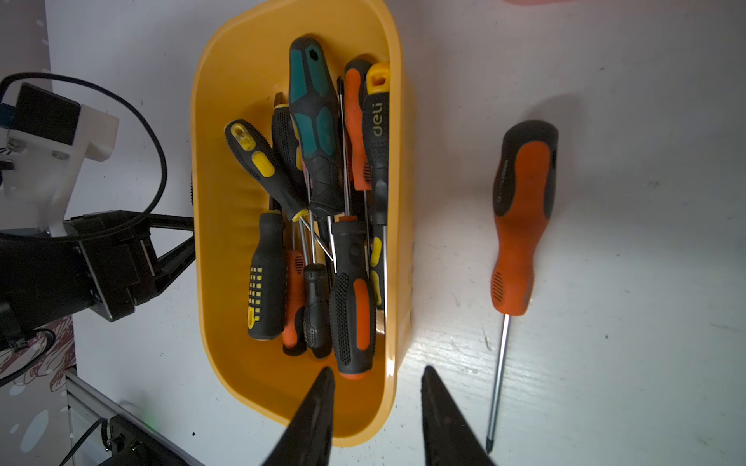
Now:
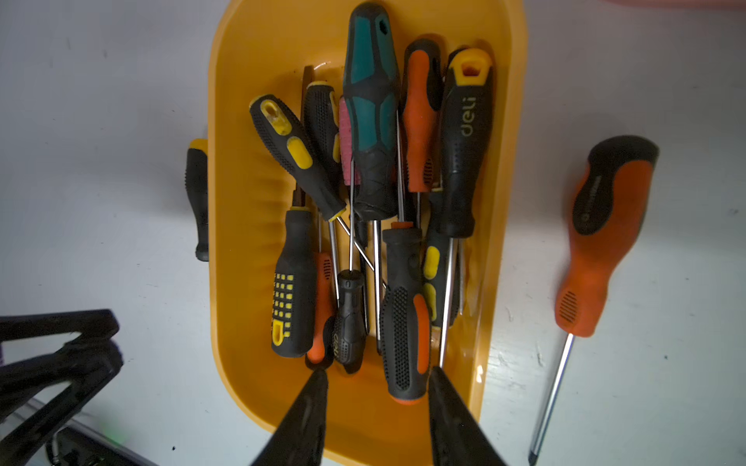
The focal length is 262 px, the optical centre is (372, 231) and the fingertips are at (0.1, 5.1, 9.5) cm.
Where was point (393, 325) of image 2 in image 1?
[336, 306]
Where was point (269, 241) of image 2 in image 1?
[250, 242]
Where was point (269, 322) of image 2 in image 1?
[246, 309]
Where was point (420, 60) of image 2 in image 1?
[353, 77]
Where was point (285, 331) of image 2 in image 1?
[256, 315]
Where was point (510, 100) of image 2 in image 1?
[391, 101]
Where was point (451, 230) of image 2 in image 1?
[381, 219]
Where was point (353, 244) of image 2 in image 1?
[314, 240]
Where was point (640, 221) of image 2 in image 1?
[547, 199]
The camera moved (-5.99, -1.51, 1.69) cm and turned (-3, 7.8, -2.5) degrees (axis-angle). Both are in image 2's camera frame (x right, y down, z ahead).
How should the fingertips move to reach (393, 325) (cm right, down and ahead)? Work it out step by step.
Match in image 1: (336, 306)
Lens distortion: small
Corrected for the turn = (336, 306) rotated by (3, -7.8, 2.5) degrees = (296, 291)
Parallax in x = 296 - 393 = -97 px
Pixels from centre = 296 - 372 = -76 px
Depth = (focal length × move right - pixels from centre × move ahead) / parallax = (262 × (-5.99) - (-76) × 1.69) / (-97) = (-1569.38 - (-128.44)) / (-97) = -1440.94 / (-97) = 14.9 cm
Right of the camera ≈ 1.2 cm
Down from the camera ≈ 5.0 cm
Offset = (right, down, depth) - fingertips = (1.2, 5.0, 14.9) - (0.1, 5.1, 9.5) = (1.1, -0.1, 5.4) cm
Between the fingers? no
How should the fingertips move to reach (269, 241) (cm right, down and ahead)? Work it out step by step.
Match in image 1: (250, 242)
Lens distortion: small
Corrected for the turn = (250, 242) rotated by (3, -7.8, 2.5) degrees = (203, 222)
Parallax in x = 203 - 269 = -66 px
Pixels from centre = 203 - 372 = -169 px
Depth = (focal length × move right - pixels from centre × move ahead) / parallax = (262 × (-5.99) - (-169) × 1.69) / (-66) = (-1569.38 - (-285.61)) / (-66) = -1283.77 / (-66) = 19.5 cm
Right of the camera = (x - centre x) × depth / focal length = (269 - 372) × 19.5 / 262 = -7.7 cm
Down from the camera = (y - centre y) × depth / focal length = (241 - 231) × 19.5 / 262 = 0.7 cm
Offset = (right, down, depth) - fingertips = (-7.7, 0.7, 19.5) - (0.1, 5.1, 9.5) = (-7.8, -4.4, 10.0) cm
Between the fingers? no
